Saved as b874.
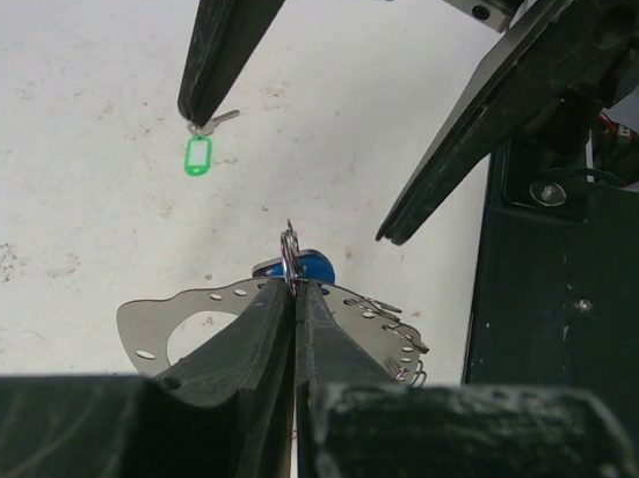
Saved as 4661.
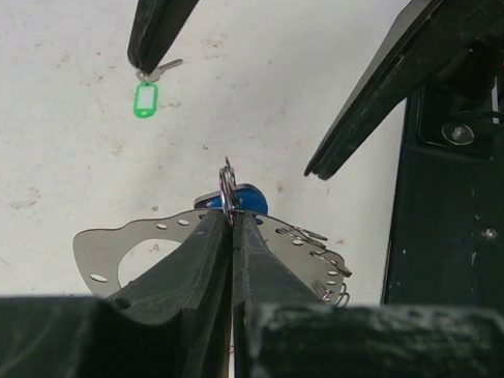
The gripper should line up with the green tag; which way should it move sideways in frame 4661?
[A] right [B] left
B

